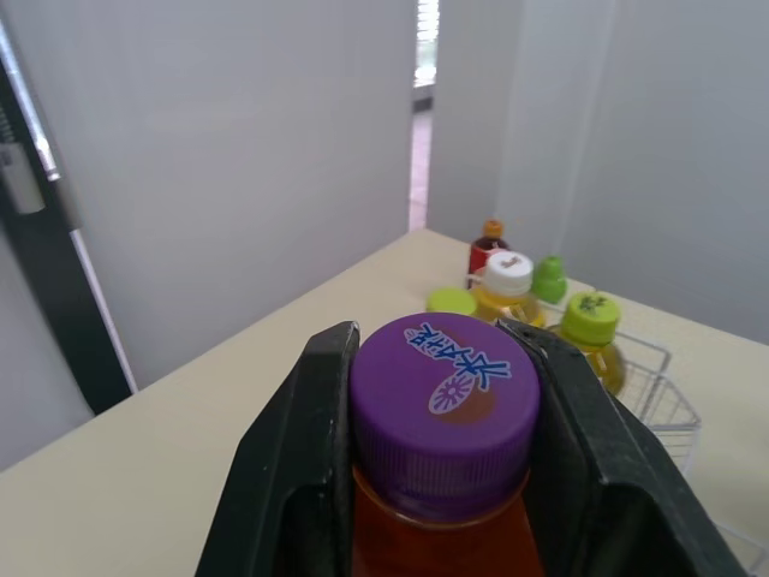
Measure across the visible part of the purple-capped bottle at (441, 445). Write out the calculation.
Physical size: about 2.6 cm
Endpoints: (356, 446), (529, 444)
Apparent size = sqrt((529 - 356)^2 + (446 - 444)^2) = 173 px
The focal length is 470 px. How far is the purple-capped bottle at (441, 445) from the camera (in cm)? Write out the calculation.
Depth = focal length * physical size / apparent size = 470 * 2.6 / 173 = 7.1 cm
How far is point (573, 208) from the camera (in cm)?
106.6
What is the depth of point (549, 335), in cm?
8.4
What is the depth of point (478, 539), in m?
0.07
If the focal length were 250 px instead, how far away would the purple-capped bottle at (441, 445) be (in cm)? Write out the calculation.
Depth = focal length * physical size / apparent size = 250 * 2.6 / 173 = 3.8 cm
